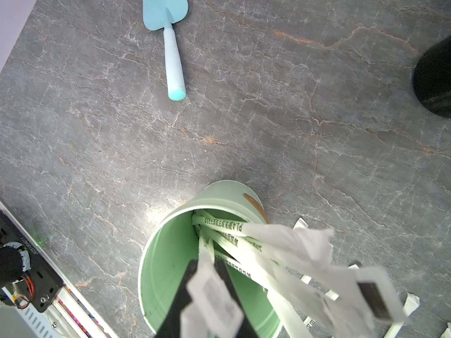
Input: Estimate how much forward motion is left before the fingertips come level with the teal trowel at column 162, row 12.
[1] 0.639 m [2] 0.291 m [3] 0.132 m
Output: 2
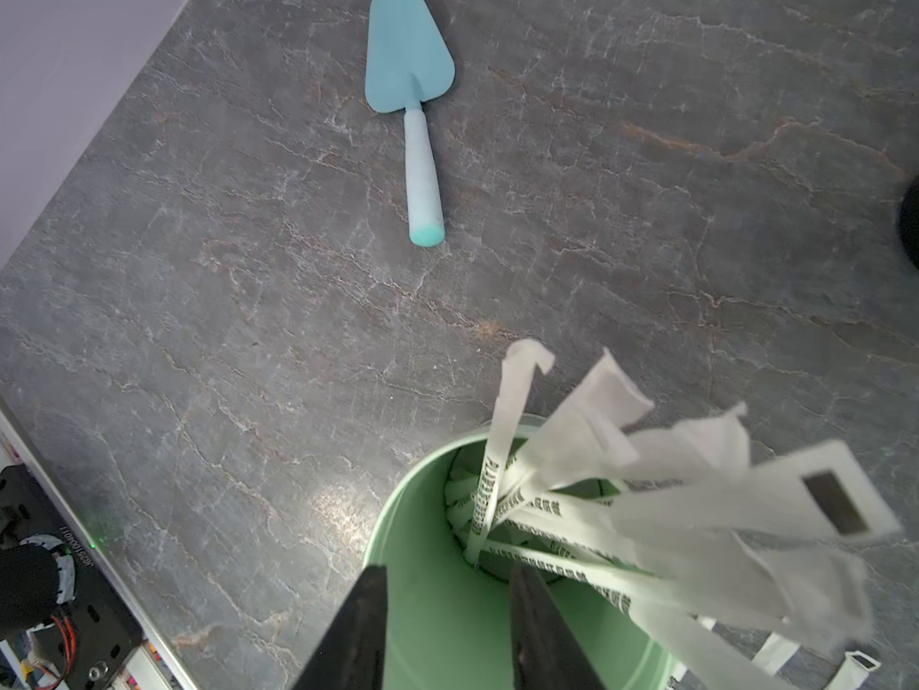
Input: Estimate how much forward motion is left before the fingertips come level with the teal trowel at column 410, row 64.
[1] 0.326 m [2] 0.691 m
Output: 1
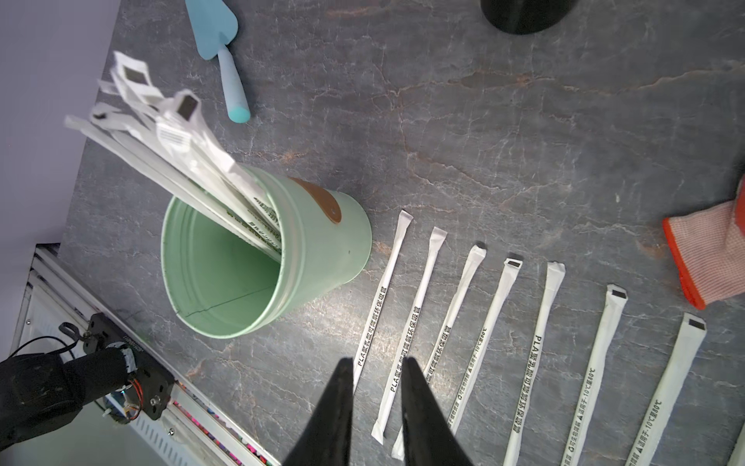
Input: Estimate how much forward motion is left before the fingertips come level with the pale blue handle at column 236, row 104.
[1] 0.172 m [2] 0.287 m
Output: 2
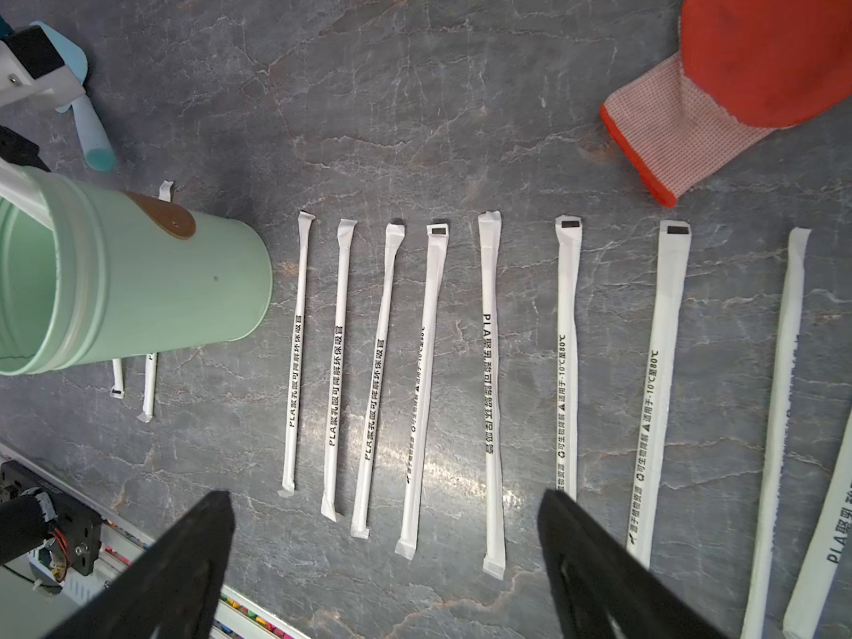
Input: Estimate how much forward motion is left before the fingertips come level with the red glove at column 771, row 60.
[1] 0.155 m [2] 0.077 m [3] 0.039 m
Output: 1
